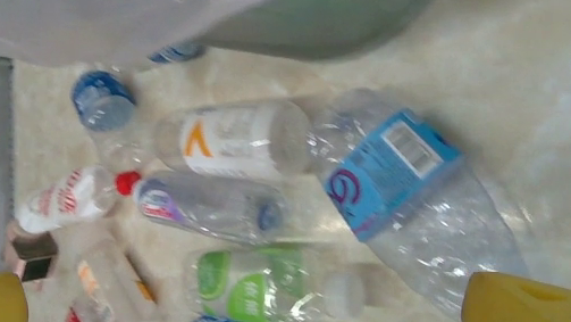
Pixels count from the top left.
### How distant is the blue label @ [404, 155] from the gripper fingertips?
220mm

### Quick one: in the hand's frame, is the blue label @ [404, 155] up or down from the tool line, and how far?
down: 69mm

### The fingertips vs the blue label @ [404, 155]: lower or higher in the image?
lower

